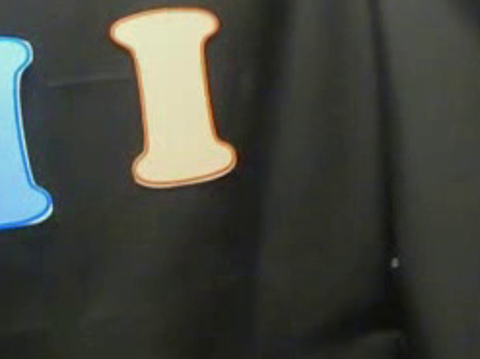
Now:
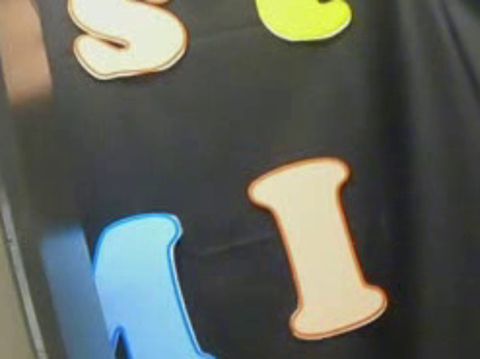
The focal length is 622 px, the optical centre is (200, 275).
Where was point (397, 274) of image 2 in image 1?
[251, 136]
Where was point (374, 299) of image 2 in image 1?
[223, 156]
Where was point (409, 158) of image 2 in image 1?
[285, 25]
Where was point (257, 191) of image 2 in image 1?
[120, 30]
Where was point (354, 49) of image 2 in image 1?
out of view
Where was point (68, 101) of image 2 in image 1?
out of view
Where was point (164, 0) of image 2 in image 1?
out of view
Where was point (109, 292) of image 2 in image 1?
out of view
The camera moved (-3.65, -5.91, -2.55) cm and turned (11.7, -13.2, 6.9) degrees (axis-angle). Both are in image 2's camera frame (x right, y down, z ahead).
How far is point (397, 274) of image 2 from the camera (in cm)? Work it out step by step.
Same point in image 1: (251, 136)
Lens distortion: too large to triangulate
Depth ≈ 91.5 cm
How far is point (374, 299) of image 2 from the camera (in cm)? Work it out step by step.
Same point in image 1: (223, 156)
Lens distortion: too large to triangulate
Depth ≈ 90.4 cm
